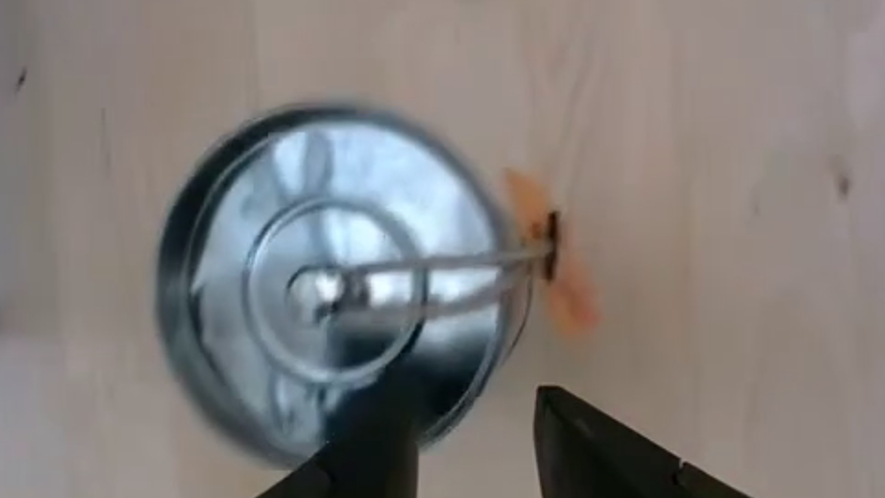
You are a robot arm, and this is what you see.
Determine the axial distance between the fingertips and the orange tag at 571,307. 8.7 centimeters
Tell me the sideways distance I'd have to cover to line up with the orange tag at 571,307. 3.9 centimeters right
